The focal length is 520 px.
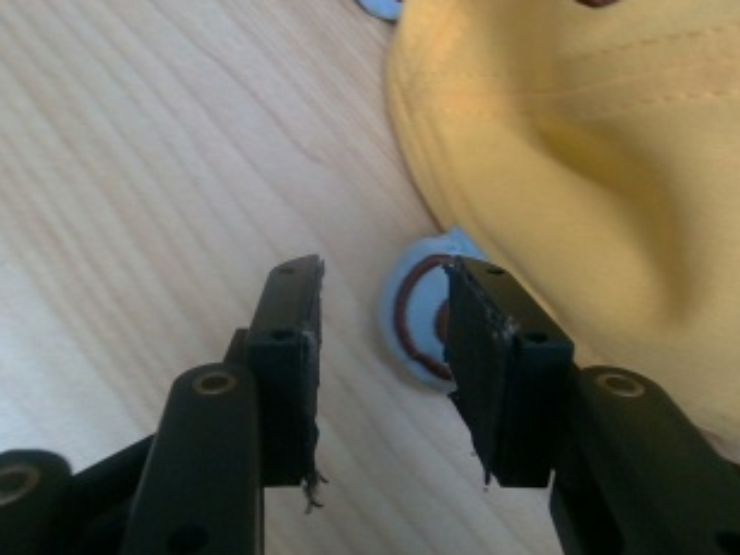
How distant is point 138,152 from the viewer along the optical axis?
0.144m

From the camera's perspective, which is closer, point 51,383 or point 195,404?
point 195,404

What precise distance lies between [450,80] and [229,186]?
0.071m

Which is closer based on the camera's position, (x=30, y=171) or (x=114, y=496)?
(x=114, y=496)

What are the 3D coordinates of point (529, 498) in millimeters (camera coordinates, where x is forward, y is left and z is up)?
(154, -46, -64)

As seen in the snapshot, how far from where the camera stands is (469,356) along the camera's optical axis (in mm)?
93

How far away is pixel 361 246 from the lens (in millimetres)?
157

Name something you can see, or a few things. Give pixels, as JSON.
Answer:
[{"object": "brown ring", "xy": [414, 320]}, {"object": "cap", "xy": [640, 145]}]

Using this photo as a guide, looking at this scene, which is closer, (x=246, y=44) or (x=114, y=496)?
(x=114, y=496)

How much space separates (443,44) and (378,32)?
0.115ft

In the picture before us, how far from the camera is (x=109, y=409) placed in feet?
0.411

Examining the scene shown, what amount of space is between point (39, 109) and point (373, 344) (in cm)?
11.5

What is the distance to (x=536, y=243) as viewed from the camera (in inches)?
5.89

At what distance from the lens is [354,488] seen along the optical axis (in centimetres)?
13.9

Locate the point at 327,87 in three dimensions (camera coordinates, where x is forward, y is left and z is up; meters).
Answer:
(0.168, 0.014, 0.061)

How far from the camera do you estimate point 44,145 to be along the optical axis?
13.6cm

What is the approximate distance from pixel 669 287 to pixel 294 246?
0.099 m

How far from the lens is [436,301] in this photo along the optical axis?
0.149 m
